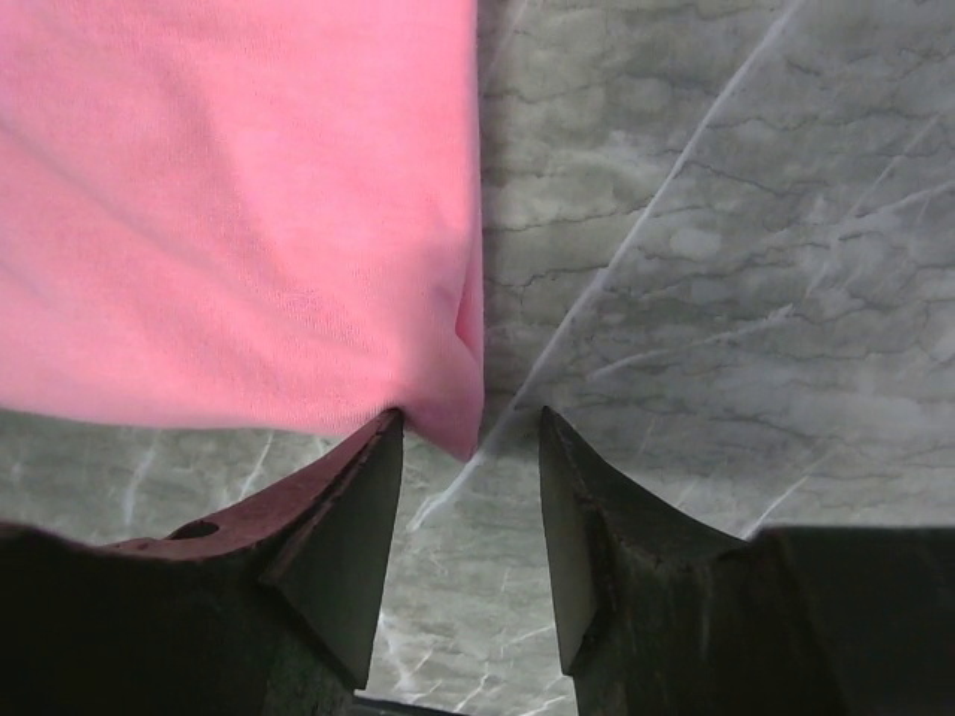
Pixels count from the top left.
How far ahead along the tool axis is the pink cloth located at (240, 223) from the TCP? 1.7 cm
Check whether the end effector's approach axis comes within 4 cm of the pink cloth located at (240, 223). Yes or no? No
